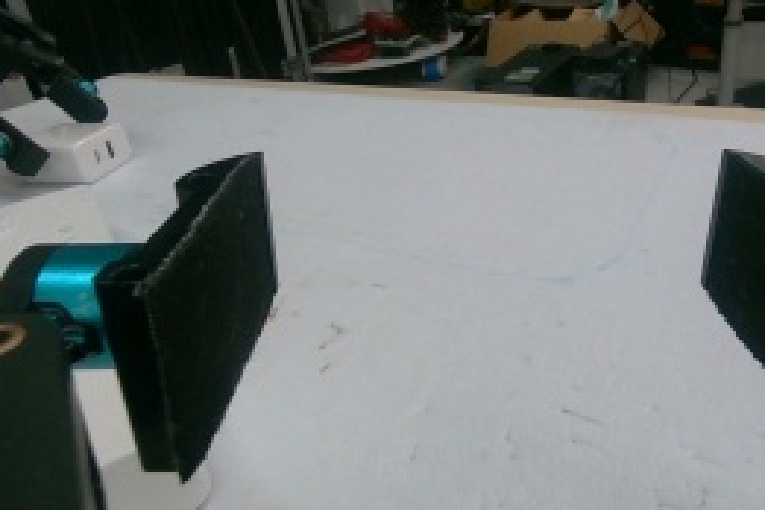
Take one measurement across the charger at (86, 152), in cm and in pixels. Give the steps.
Physical span ≈ 4.9 cm
Endpoints: (51, 152), (130, 152)
Span in pixels = 130 - 51 = 79 px
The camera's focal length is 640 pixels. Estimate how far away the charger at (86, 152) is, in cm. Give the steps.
Depth = focal length · physical span / span in pixels = 640 · 4.9 / 79 = 39.7 cm
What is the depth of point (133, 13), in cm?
182.4
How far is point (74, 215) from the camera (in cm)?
29.0
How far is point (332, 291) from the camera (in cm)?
26.7
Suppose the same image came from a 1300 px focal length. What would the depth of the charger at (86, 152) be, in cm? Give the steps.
Depth = focal length · physical span / span in pixels = 1300 · 4.9 / 79 = 80.6 cm
